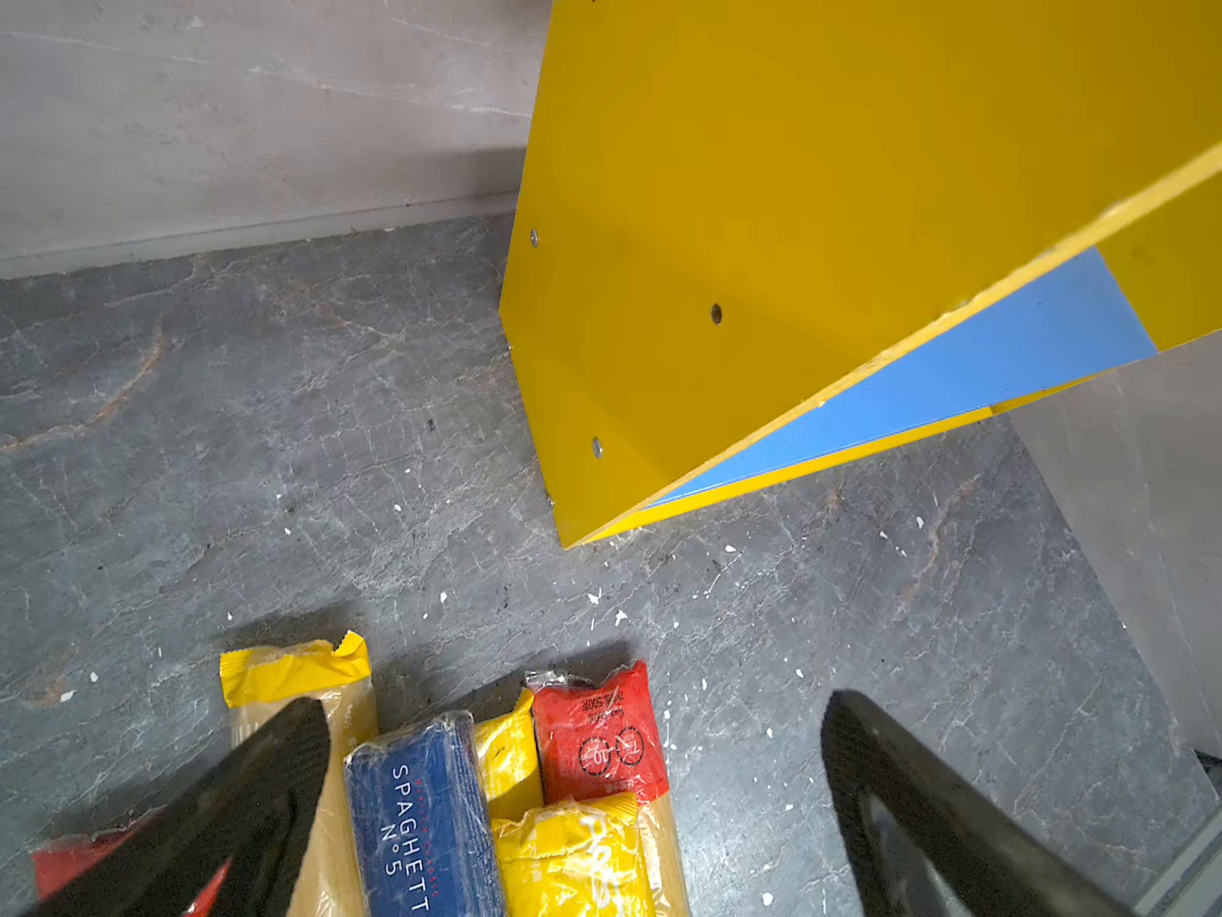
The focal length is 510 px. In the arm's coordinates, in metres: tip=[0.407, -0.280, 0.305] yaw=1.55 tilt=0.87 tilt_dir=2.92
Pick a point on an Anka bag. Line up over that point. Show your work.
Anka bag: at (316, 670)
Spot straight below the gripper: (474, 675)
Error right in the picture ≈ -0.095 m
Error up in the picture ≈ 0.005 m
Picture right, in the arm's axes = (cos(yaw), sin(yaw)) = (cos(1.55), sin(1.55)) = (0.021, 1.000)
Picture up, in the arm's axes = (-sin(yaw), cos(yaw)) = (-1.000, 0.021)
Move = error right × picture right + error up × picture up = -0.095 × (0.021, 1.000) + 0.005 × (-1.000, 0.021) = (-0.007, -0.095) m
Goal = tip + move = (0.407, -0.280) + (-0.007, -0.095) = (0.400, -0.375) m
Distance to move = √((-0.007)² + (-0.095)²) = 0.095 m
Lined up before the move (within 0.02 m)? 0.095 ≥ 0.02, so no
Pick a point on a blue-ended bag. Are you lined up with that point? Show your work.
Blue-ended bag: at (418, 804)
Spot straight below the gripper: (474, 675)
Error right in the picture ≈ -0.029 m
Error up in the picture ≈ -0.058 m
Picture right, in the arm's axes = (cos(yaw), sin(yaw)) = (cos(1.55), sin(1.55)) = (0.021, 1.000)
Picture up, in the arm's axes = (-sin(yaw), cos(yaw)) = (-1.000, 0.021)
Move = error right × picture right + error up × picture up = -0.029 × (0.021, 1.000) + (-0.058) × (-1.000, 0.021) = (0.057, -0.030) m
Goal = tip + move = (0.407, -0.280) + (0.057, -0.030) = (0.464, -0.310) m
Distance to move = √(0.057² + (-0.030)²) = 0.064 m
Lined up (within 0.02 m)? 0.064 ≥ 0.02, so no
